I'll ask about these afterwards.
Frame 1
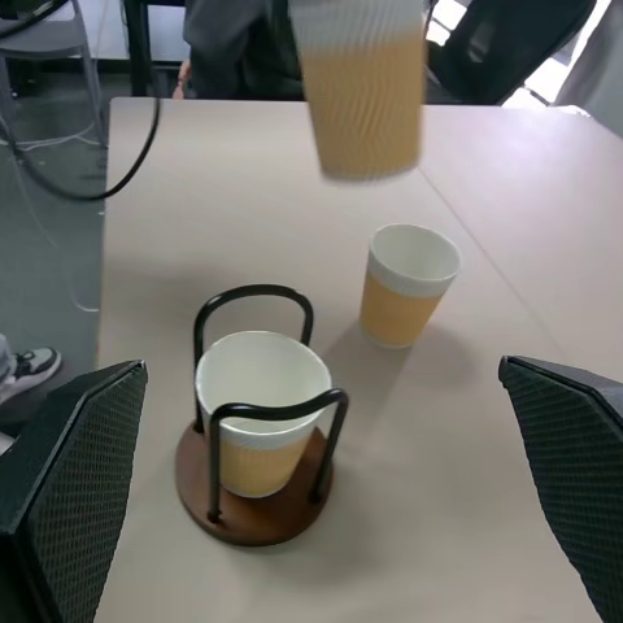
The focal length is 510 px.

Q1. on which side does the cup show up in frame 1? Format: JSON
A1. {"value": "right"}

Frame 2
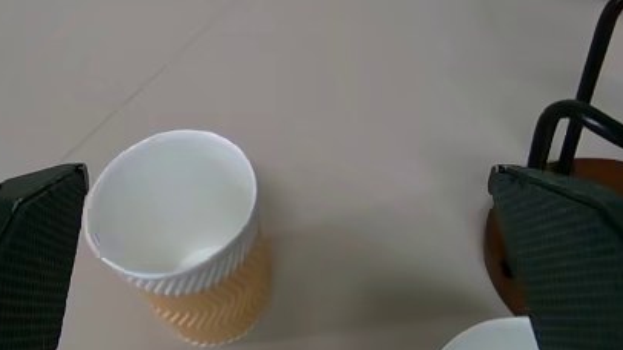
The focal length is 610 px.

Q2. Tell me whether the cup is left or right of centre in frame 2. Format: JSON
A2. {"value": "left"}

